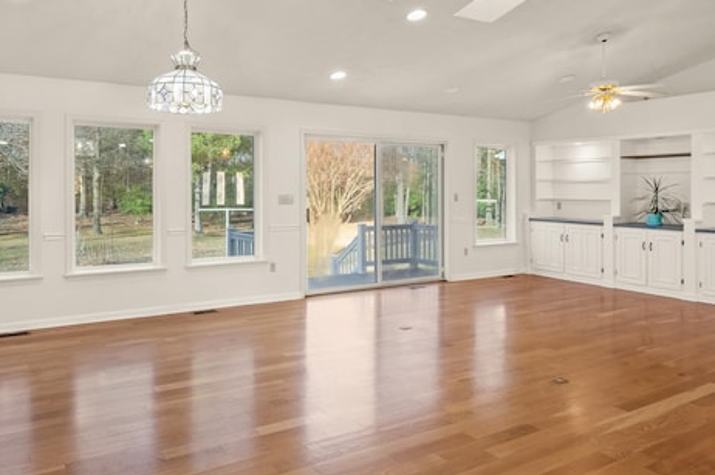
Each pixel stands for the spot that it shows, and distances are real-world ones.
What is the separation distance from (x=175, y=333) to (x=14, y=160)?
2448 mm

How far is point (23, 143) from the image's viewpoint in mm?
5090

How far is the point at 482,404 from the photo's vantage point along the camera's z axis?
3.60m

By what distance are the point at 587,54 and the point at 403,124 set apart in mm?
2459

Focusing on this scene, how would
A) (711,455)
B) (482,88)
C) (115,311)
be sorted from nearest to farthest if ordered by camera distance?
(711,455)
(115,311)
(482,88)

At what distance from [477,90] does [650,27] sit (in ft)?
6.71

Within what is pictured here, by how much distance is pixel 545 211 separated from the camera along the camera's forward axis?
9.39 m

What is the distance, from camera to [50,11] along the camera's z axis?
3.89 meters

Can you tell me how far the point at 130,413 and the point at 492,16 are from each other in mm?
4628

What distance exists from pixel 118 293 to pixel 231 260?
4.49 feet

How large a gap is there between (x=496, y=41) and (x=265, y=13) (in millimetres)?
2604

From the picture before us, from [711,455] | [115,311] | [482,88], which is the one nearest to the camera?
[711,455]

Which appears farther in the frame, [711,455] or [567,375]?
[567,375]

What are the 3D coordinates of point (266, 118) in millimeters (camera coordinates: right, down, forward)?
(-1139, -1494, 6458)

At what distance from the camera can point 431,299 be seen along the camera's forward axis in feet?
23.0

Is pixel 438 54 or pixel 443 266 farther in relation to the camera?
pixel 443 266

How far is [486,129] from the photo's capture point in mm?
8658

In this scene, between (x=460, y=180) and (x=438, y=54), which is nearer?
(x=438, y=54)

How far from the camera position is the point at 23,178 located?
5.13 m

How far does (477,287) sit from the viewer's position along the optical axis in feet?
26.0

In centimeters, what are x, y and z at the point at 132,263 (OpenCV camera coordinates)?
(-257, 30, 582)

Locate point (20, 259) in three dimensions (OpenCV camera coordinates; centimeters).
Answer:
(-348, 23, 516)

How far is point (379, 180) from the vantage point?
759 centimetres
